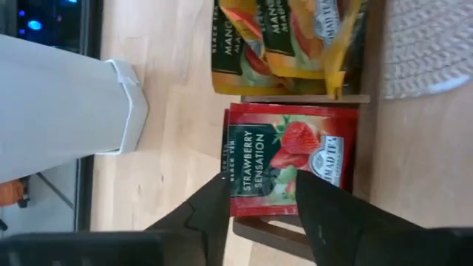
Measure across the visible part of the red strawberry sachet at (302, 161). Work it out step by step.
True span ~ 6.0 cm
Edge pixels: (222, 158), (346, 164)
Span in pixels = sqrt((346 - 222)**2 + (164 - 158)**2) = 124 px
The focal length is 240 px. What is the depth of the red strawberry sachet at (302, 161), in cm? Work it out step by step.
Distance from the camera = focal length * true span / span in pixels = 240 * 6.0 / 124 = 11.6 cm
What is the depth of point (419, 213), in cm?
14.9
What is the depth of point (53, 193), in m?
2.824
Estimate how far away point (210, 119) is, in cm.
24.0
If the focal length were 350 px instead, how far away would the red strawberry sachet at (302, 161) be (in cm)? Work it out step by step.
Distance from the camera = focal length * true span / span in pixels = 350 * 6.0 / 124 = 16.9 cm
